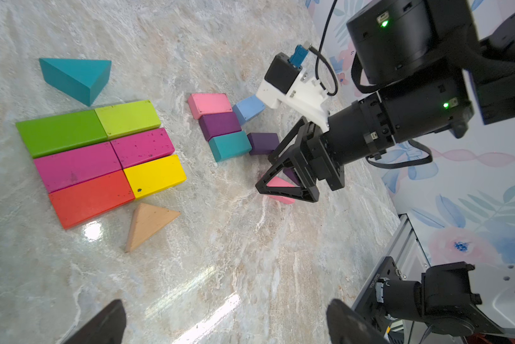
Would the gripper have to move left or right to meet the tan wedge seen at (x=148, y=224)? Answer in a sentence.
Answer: To reach the tan wedge seen at (x=148, y=224), the hand has to go left.
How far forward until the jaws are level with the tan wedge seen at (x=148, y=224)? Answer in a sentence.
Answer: Along where the gripper points, the separation between its tips and the tan wedge seen at (x=148, y=224) is 9.6 centimetres.
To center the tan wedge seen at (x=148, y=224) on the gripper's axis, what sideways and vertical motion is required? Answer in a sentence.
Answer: To center the tan wedge seen at (x=148, y=224) on the tool axis, the gripper moves 7.2 centimetres left and 2.8 centimetres down.
